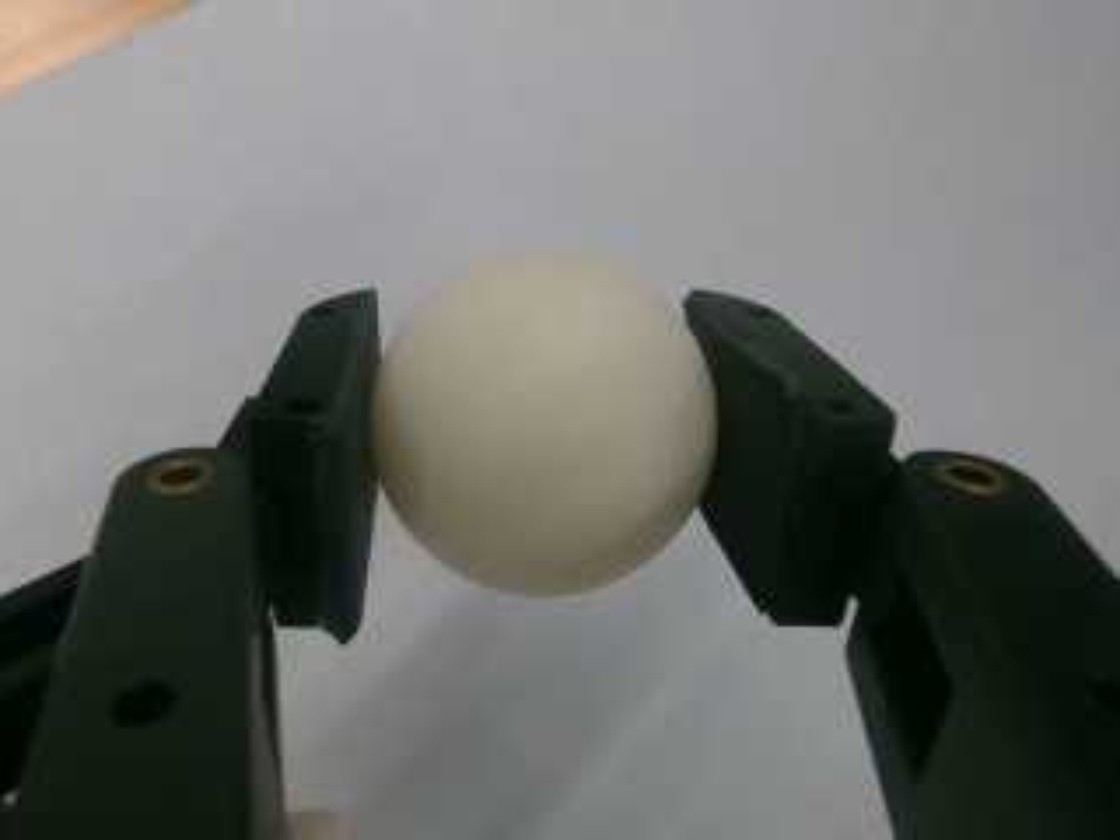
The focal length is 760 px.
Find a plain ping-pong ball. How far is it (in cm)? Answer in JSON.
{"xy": [540, 421], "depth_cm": 9.1}
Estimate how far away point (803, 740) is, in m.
0.150
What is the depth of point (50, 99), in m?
0.223
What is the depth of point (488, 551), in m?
0.095
